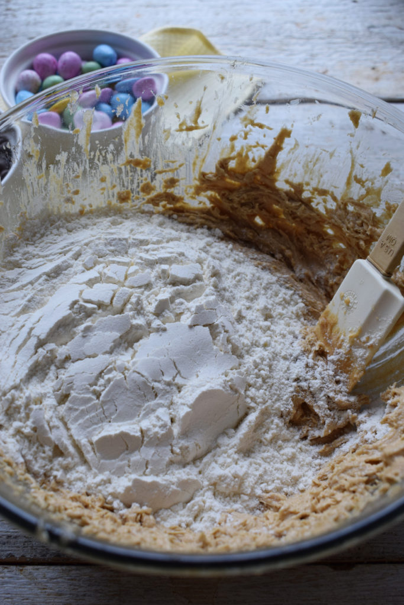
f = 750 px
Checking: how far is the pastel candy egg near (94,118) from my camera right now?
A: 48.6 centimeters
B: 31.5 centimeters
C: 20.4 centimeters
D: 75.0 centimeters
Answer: A
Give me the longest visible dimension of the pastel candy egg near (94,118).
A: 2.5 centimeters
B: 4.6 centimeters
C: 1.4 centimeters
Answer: A
